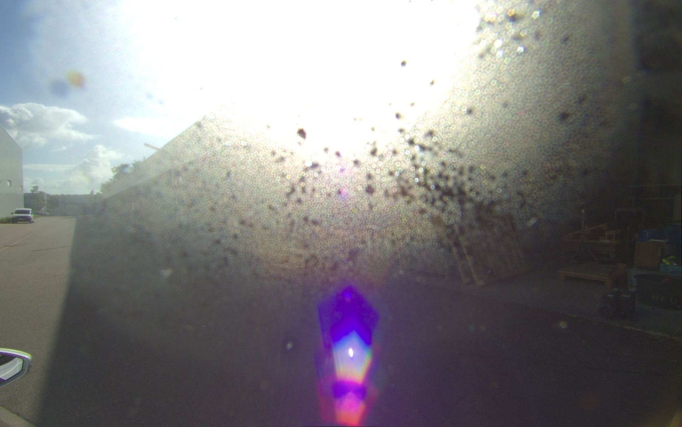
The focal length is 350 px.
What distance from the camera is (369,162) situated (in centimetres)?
1018

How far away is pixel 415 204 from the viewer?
8043 mm

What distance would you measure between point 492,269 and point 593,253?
3.34 meters

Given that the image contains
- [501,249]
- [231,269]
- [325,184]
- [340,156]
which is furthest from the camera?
[340,156]

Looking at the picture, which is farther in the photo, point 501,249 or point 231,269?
point 231,269

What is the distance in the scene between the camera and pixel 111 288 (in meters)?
6.41

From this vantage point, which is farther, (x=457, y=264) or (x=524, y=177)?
(x=524, y=177)

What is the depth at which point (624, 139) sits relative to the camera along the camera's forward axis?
50.1ft

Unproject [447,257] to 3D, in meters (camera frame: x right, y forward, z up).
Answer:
(1.96, 6.42, -0.65)

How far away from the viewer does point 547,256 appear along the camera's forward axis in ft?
30.2

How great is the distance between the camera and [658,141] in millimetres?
14504

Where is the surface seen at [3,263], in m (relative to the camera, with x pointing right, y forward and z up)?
(-10.04, 10.35, -1.24)

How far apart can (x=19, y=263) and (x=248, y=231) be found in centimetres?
753

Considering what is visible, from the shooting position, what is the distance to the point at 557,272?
7.06 metres

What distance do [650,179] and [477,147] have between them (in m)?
7.36

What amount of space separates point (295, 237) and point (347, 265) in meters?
7.81

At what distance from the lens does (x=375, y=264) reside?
794 centimetres

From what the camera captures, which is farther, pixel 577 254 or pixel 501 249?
pixel 577 254

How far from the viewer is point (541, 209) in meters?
12.5

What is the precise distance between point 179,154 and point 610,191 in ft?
74.6

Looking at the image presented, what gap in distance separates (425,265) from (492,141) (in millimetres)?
12715

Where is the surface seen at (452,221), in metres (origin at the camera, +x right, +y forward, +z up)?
(2.04, 6.39, -0.03)

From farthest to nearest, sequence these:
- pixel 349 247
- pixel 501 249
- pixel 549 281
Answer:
1. pixel 349 247
2. pixel 501 249
3. pixel 549 281
